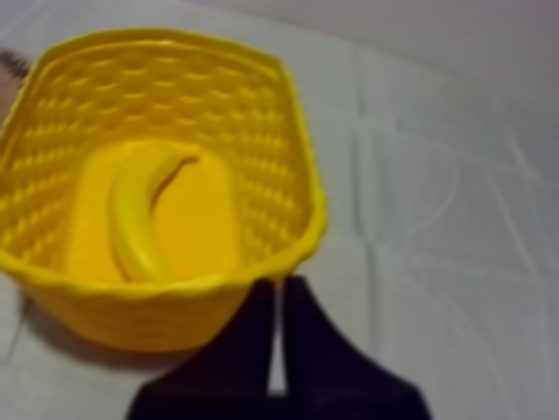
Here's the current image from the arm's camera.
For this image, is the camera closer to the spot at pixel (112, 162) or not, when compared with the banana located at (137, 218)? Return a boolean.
false

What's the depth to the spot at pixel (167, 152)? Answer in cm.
35.5

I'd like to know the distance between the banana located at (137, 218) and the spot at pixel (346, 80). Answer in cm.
34.5

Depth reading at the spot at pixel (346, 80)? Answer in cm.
52.7

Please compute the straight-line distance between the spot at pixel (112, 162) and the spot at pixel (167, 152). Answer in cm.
4.8

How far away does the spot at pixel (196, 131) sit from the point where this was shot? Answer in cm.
36.8

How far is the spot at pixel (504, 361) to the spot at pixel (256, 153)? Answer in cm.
26.8

